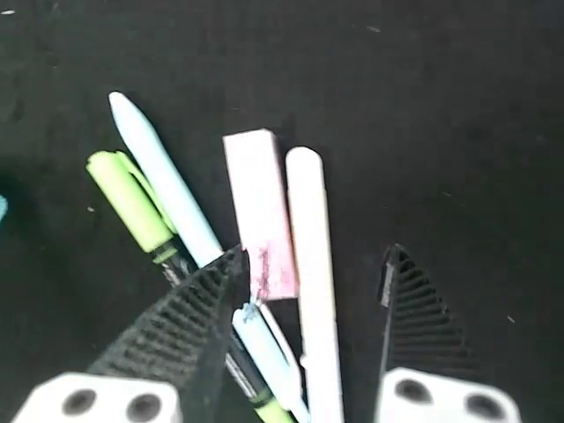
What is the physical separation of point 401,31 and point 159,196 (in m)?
0.109

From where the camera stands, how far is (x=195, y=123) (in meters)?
0.157

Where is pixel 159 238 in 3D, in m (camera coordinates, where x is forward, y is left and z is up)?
(0.158, 0.046, -0.013)

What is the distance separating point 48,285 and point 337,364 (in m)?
0.126

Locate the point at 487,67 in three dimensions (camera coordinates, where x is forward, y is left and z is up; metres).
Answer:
(0.144, -0.075, 0.050)

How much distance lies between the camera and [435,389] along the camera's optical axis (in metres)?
0.075

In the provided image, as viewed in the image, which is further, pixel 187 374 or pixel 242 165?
pixel 242 165

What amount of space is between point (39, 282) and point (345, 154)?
0.139 metres

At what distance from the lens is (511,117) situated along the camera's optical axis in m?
0.145

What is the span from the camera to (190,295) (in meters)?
0.107

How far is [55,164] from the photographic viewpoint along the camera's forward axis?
0.539 feet

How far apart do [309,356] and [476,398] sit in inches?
3.59

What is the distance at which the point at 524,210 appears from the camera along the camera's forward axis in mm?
148

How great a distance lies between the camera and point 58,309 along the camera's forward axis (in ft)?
0.564

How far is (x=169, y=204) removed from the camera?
15.5cm

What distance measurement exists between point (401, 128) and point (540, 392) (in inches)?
4.60

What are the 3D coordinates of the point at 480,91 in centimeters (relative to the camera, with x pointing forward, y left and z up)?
(14.5, -7.3, 4.1)

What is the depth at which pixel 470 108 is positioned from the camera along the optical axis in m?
0.146

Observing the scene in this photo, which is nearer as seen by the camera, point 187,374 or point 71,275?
point 187,374

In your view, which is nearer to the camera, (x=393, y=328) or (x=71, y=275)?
(x=393, y=328)

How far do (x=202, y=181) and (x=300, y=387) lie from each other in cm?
9.1
